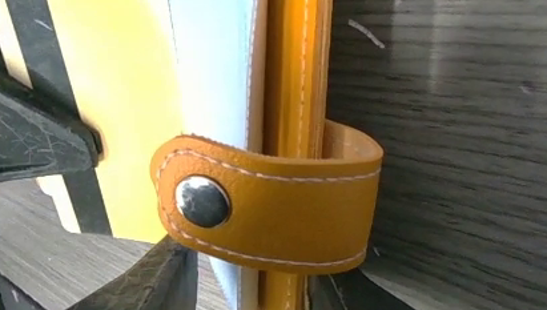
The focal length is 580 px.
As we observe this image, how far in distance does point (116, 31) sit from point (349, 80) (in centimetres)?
5.6

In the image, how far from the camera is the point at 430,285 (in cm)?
12.9

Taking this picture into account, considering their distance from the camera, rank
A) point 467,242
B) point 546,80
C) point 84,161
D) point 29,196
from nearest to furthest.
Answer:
point 546,80, point 467,242, point 84,161, point 29,196

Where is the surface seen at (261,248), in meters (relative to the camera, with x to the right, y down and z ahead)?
(-0.002, 0.017, 0.104)

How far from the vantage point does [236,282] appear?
127 mm

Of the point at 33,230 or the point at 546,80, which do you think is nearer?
the point at 546,80

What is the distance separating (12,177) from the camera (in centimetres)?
17.0

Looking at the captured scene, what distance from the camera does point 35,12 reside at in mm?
140

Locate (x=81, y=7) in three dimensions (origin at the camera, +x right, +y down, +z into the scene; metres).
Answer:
(-0.045, -0.034, 0.135)

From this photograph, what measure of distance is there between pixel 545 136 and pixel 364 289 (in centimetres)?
4.1

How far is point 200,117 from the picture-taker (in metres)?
0.133

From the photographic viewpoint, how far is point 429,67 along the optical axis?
0.112 m

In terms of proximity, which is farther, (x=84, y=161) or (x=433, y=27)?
(x=84, y=161)

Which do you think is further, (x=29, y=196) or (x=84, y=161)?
(x=29, y=196)

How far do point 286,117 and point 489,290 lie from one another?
0.055m

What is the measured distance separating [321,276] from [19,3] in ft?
0.322

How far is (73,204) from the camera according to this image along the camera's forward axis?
0.175 meters

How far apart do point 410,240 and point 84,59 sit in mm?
90

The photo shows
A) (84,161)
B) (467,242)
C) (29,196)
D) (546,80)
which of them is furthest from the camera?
(29,196)

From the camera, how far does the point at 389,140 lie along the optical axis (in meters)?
0.124

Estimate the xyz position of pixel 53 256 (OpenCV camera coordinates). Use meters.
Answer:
(-0.117, 0.054, 0.301)

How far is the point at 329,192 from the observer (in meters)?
0.100
